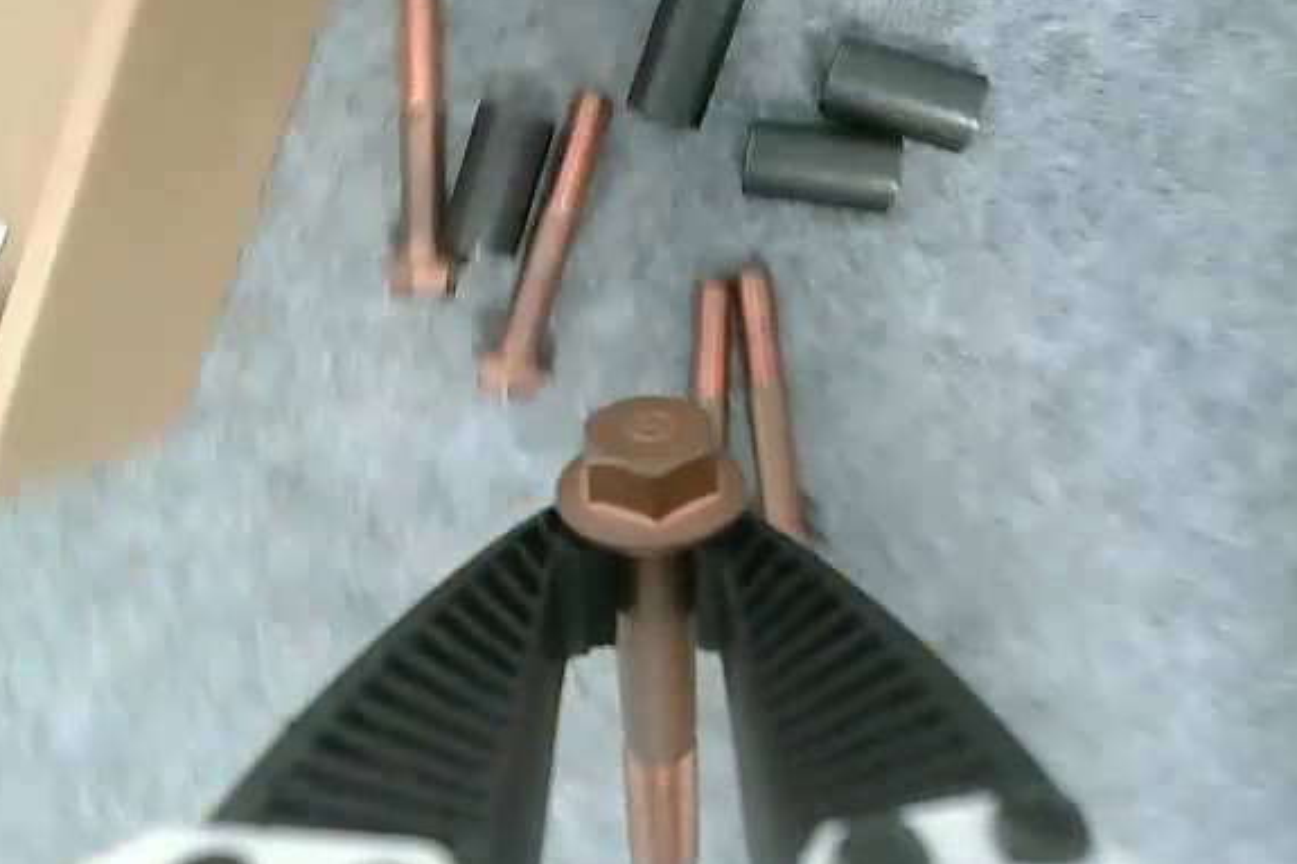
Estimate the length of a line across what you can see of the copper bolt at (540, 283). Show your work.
Actual size ≈ 7.3 cm
Edges: (504, 395), (603, 95)
Apparent size = √((603 - 504)² + (395 - 95)²) = 316 px
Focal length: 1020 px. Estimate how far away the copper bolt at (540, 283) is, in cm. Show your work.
Depth = focal length × actual size / apparent size = 1020 × 7.3 / 316 = 23.6 cm
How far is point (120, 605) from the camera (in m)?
0.273
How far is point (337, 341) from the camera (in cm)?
25.7
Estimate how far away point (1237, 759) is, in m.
0.251
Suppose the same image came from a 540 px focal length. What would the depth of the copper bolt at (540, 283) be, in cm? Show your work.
Depth = focal length × actual size / apparent size = 540 × 7.3 / 316 = 12.5 cm
